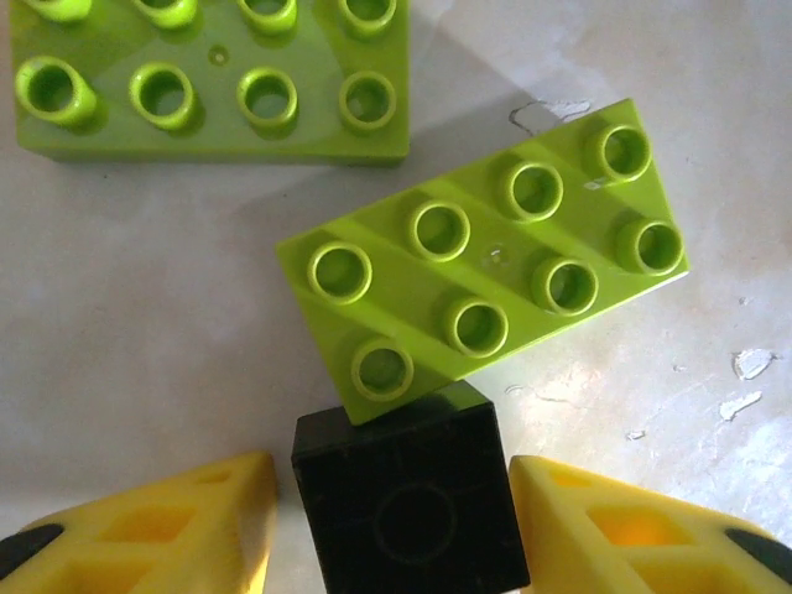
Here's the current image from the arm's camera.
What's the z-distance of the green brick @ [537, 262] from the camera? 0.077m
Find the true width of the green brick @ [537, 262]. 0.030m
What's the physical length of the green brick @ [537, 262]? 0.061m
